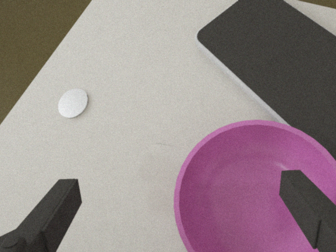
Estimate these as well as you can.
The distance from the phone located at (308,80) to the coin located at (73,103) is 172 millimetres.
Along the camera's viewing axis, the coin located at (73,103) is 221 millimetres out.
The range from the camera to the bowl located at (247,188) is 162 millimetres.
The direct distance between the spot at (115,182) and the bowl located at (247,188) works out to 87 millimetres.
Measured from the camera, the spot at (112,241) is 176 millimetres away.
